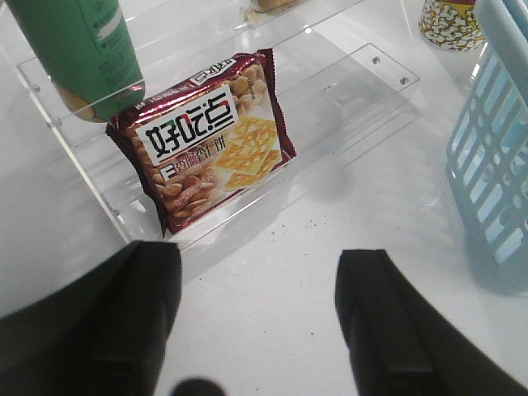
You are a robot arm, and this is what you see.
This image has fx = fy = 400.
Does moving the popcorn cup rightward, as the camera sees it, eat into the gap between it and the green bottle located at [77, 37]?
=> No
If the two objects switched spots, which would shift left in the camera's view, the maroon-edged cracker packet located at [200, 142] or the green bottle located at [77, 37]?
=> The maroon-edged cracker packet
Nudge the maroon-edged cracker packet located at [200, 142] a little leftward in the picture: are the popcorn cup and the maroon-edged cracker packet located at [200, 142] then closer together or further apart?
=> Further apart
